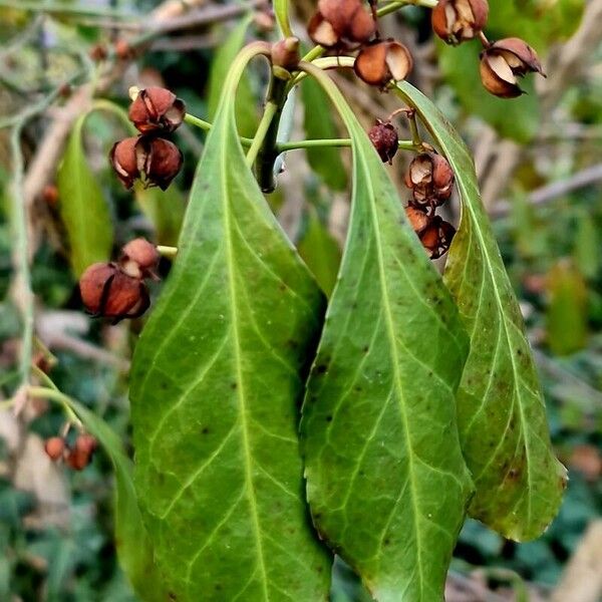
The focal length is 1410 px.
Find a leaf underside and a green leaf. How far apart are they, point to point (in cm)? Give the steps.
Leaf underside: pixel (495, 364), depth ≈ 19.6 cm
Green leaf: pixel (385, 396), depth ≈ 18.1 cm
Gap in the image plane ≈ 1.7 cm
Depth gap = 19.6 − 18.1 = 1.5 cm
Distance = √(gap in the image plane² + depth gap²) = √(1.7² + 1.5²) = 2.3 cm
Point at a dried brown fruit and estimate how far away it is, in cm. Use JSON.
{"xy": [112, 292], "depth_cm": 19.5}
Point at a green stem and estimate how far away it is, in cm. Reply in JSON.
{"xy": [333, 143], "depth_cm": 19.8}
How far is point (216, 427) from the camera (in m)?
0.181
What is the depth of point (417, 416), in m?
0.181
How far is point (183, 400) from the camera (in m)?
0.181
